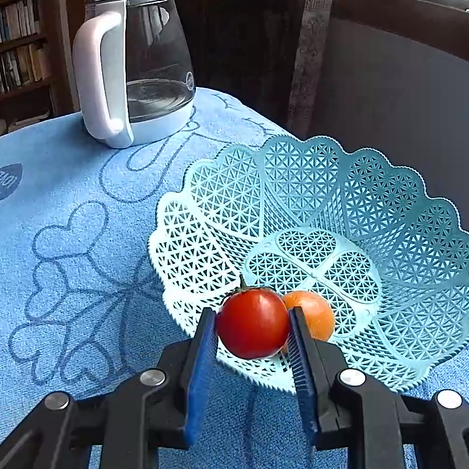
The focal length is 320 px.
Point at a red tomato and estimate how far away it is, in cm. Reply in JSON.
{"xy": [253, 322], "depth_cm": 10.8}
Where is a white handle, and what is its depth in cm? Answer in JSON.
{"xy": [99, 71], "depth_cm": 24.7}
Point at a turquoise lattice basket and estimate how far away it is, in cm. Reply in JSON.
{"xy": [291, 213], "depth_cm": 27.0}
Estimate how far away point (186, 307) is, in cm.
16.3
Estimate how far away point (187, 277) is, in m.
0.194
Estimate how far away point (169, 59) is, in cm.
32.9
